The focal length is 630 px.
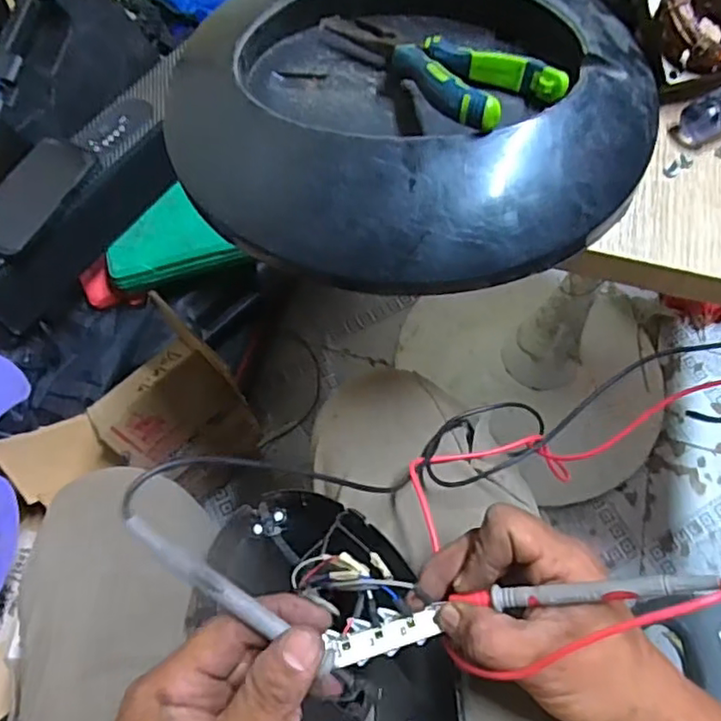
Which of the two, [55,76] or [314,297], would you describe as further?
[314,297]

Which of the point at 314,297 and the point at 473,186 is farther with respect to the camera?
the point at 314,297

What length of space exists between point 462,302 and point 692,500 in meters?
0.520

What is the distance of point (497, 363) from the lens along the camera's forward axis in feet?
3.523

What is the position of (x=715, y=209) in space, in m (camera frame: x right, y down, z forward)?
(0.218, -0.093, 0.374)

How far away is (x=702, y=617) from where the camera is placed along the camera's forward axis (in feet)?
2.962

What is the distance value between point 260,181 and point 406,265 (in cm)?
10.2

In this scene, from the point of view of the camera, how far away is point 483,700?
36.8 cm

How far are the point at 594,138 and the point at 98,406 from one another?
2.357 ft

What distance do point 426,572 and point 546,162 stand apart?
238 millimetres

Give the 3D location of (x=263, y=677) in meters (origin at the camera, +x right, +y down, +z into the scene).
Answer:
(-0.040, 0.131, 0.263)

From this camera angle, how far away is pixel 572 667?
300mm

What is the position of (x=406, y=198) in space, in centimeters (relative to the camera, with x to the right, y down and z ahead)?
(2.5, -8.9, 33.9)

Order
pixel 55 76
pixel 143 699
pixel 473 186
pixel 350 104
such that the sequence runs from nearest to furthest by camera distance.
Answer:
1. pixel 143 699
2. pixel 473 186
3. pixel 350 104
4. pixel 55 76

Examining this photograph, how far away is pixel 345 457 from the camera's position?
19.33 inches

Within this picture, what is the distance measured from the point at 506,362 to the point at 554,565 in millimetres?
763

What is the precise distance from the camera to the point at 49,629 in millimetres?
413

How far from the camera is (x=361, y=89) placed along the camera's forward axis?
0.406m

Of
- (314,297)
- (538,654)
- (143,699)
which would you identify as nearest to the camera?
(143,699)

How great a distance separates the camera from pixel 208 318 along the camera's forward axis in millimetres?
986

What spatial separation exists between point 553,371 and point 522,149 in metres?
0.717

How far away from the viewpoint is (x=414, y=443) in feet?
1.571
